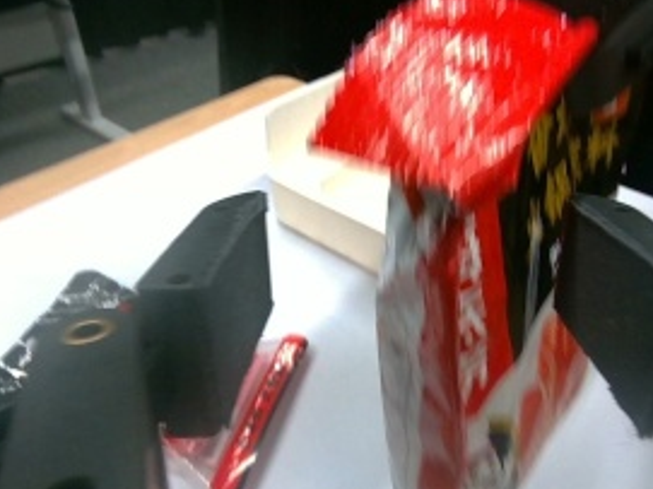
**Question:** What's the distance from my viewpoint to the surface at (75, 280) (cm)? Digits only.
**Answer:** 34.4

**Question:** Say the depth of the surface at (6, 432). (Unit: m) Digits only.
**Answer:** 0.072

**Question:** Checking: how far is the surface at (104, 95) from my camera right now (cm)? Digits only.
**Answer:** 202.4

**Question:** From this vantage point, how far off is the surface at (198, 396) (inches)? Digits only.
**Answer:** 3.3

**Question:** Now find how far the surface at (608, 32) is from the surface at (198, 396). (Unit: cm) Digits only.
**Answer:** 14.5

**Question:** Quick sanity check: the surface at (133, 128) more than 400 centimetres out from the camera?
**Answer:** No.

